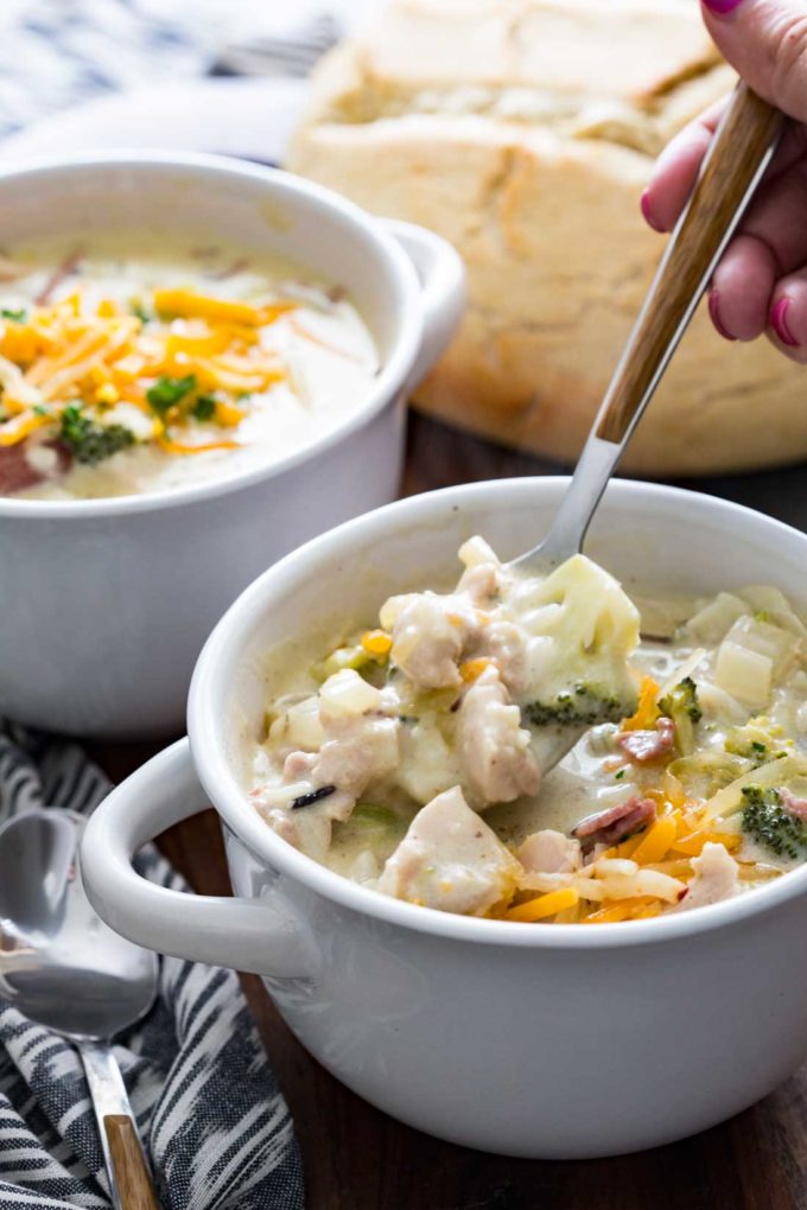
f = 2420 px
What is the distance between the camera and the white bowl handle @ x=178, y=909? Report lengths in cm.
46.0 cm
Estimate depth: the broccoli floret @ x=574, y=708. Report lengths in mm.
496 mm
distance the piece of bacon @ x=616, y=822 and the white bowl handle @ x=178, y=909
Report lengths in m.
0.087 m
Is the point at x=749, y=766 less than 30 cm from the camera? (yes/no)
No
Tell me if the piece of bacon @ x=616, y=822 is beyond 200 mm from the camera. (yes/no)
Yes
